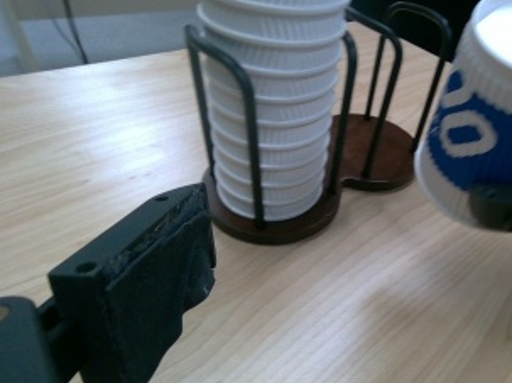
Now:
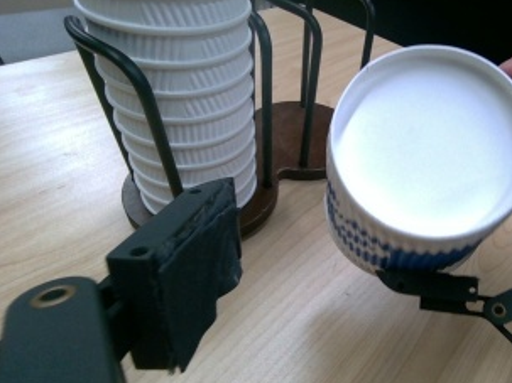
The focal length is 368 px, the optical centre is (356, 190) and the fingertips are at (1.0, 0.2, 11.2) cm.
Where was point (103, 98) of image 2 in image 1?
[202, 98]
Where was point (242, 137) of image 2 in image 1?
[319, 144]
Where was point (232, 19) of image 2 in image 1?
[331, 36]
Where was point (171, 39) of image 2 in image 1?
[278, 50]
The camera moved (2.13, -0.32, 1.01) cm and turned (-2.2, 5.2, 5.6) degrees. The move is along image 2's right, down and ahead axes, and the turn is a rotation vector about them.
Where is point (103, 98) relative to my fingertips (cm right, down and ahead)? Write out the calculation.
Same point in image 1: (202, 98)
Lens distortion: small
Without the rotation = (202, 98) rotated by (2.2, -5.2, -5.6) degrees = (150, 96)
Disparity in x = 150 − 103 = 47 px
Pixels from centre = 150 − 356 = -206 px
Depth = (focal length × move right − pixels from centre × move ahead) ÷ disparity = (368 × 2.13 − (-206) × 1.01) ÷ 47 = (783.84 − (-208.06)) ÷ 47 = 991.9 ÷ 47 = 21.1 cm
Right of the camera ≈ -14.7 cm
Down from the camera ≈ -5.4 cm
From the fingertips = (right, down, depth) − fingertips = (-14.7, -5.4, 21.1) − (1.0, 0.2, 11.2) = (-15.7, -5.6, 9.9) cm
Between the fingers? no
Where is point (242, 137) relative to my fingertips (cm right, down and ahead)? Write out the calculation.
Same point in image 1: (319, 144)
Lens distortion: small
Without the rotation = (319, 144) rotated by (2.2, -5.2, -5.6) degrees = (279, 134)
Disparity in x = 279 − 242 = 37 px
Pixels from centre = 279 − 356 = -77 px
Depth = (focal length × move right − pixels from centre × move ahead) ÷ disparity = (368 × 2.13 − (-77) × 1.01) ÷ 37 = (783.84 − (-77.77)) ÷ 37 = 861.61 ÷ 37 = 23.3 cm
Right of the camera = (x − centre x) × depth ÷ focal length = (242 − 356) × 23.3 ÷ 368 = -7.2 cm
Down from the camera = (y − centre y) × depth ÷ focal length = (137 − 190) × 23.3 ÷ 368 = -3.4 cm
From the fingertips = (right, down, depth) − fingertips = (-7.2, -3.4, 23.3) − (1.0, 0.2, 11.2) = (-8.2, -3.6, 12.1) cm
Between the fingers? no
